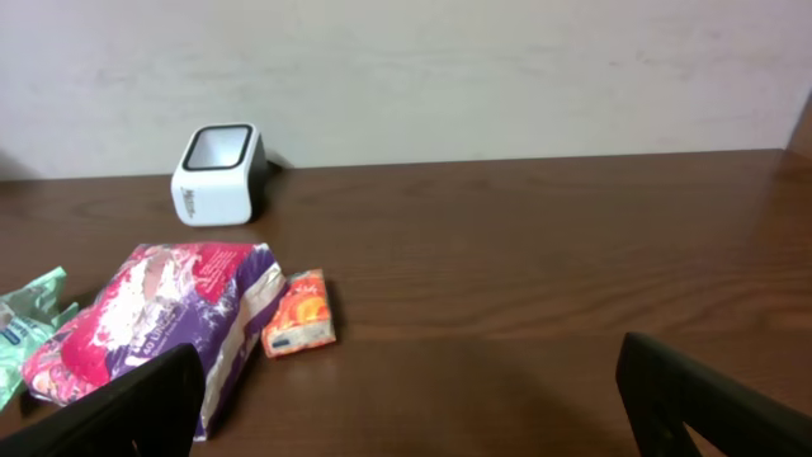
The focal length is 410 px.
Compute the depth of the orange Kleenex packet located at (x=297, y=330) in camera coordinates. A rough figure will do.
Approximately 30 cm
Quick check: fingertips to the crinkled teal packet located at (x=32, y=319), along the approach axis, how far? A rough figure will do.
Approximately 16 cm
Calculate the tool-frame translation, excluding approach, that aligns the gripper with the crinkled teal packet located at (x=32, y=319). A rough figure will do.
26 cm to the left, 11 cm down
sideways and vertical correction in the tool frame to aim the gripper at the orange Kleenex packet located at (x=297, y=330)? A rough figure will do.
8 cm to the left, 12 cm down
